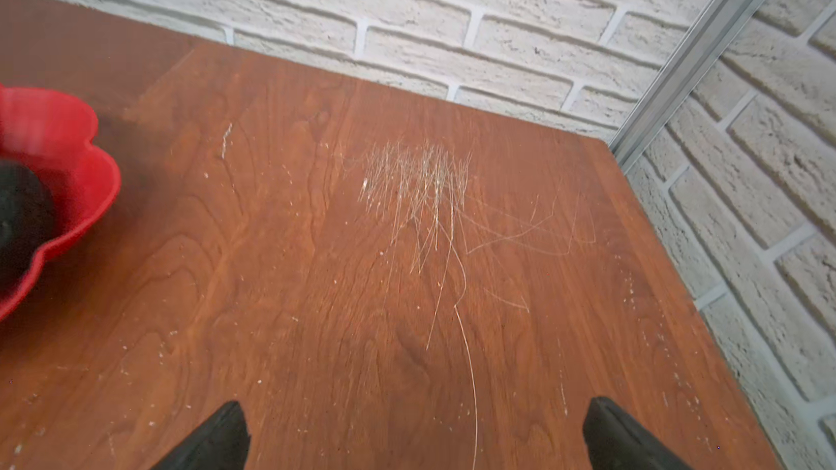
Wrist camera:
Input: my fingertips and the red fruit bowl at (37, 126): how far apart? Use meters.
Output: roughly 0.353m
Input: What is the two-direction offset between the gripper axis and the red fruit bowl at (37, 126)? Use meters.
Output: 0.285m left, 0.031m up
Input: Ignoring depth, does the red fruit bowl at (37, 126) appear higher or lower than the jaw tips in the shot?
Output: higher
